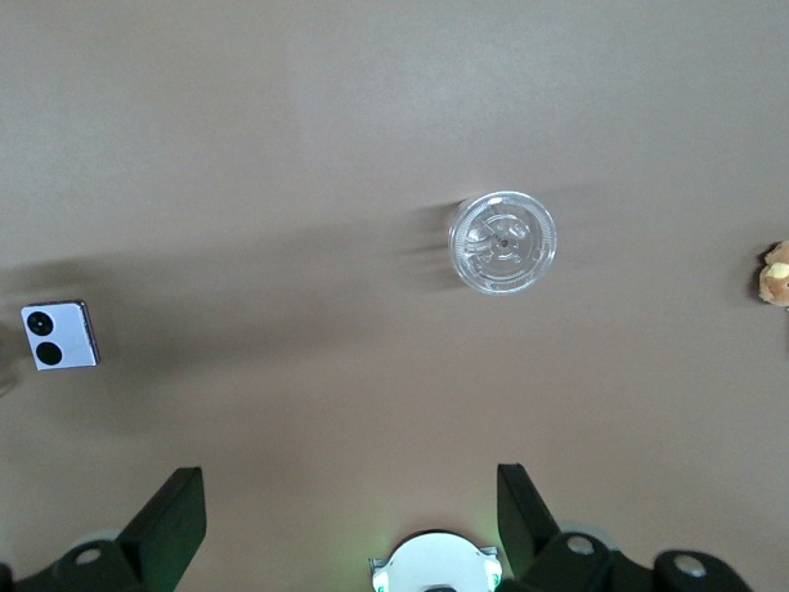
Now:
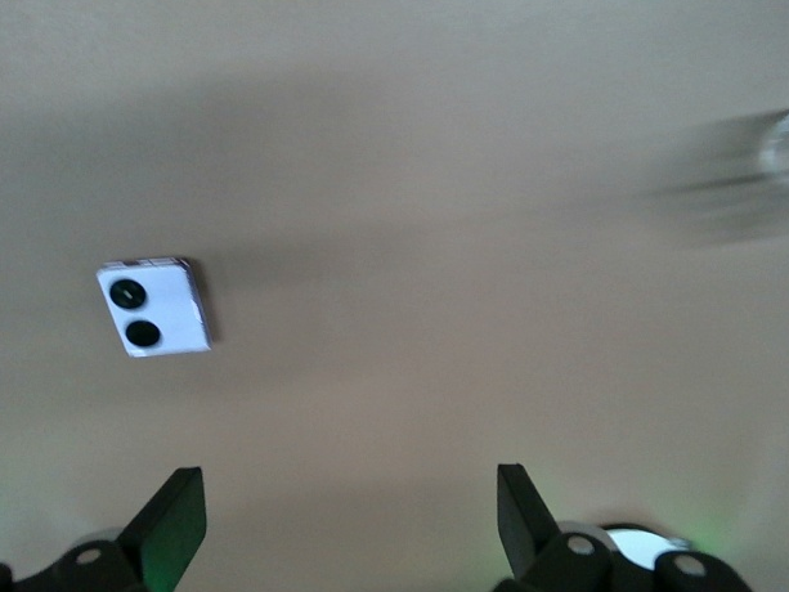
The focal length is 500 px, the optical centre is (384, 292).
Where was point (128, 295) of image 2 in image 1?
[40, 324]
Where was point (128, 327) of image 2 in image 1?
[38, 347]
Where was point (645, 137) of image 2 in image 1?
[372, 218]
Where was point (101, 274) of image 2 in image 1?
[23, 310]
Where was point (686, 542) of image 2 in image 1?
[495, 549]
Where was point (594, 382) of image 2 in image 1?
[380, 397]
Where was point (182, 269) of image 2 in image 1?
[78, 305]
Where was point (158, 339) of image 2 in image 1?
[60, 357]
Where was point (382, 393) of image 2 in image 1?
[225, 404]
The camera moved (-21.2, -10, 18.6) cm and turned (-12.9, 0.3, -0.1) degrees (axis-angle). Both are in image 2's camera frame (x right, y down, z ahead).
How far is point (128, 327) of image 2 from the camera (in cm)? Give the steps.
Match in image 1: (38, 347)
Lens distortion: small
With the camera's turn undone = (38, 347) rotated by (12.9, -0.3, 0.1) degrees = (34, 233)
Disparity in x = 34 − 128 = -94 px
Pixels from centre = 34 − 384 = -350 px
Depth = (focal length × move right − pixels from centre × move ahead) / disparity = (500 × (-21.2) − (-350) × 18.6) / (-94) = (-10600 − (-6510)) / (-94) = -4090 / (-94) = 43.5 cm
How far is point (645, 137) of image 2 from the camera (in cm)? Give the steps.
Match in image 1: (372, 218)
Lens distortion: small
With the camera's turn undone = (372, 218) rotated by (12.9, -0.3, 0.1) degrees = (369, 97)
Disparity in x = 369 − 645 = -276 px
Pixels from centre = 369 − 384 = -15 px
Depth = (focal length × move right − pixels from centre × move ahead) / disparity = (500 × (-21.2) − (-15) × 18.6) / (-276) = (-10600 − (-279)) / (-276) = -10321 / (-276) = 37.4 cm
